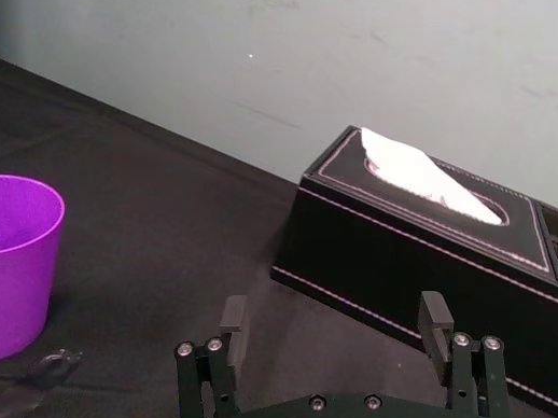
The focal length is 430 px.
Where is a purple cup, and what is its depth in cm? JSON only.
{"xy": [9, 214], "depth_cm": 23.5}
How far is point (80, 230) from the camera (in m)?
0.317
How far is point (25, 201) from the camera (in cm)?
23.3
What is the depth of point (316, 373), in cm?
26.7
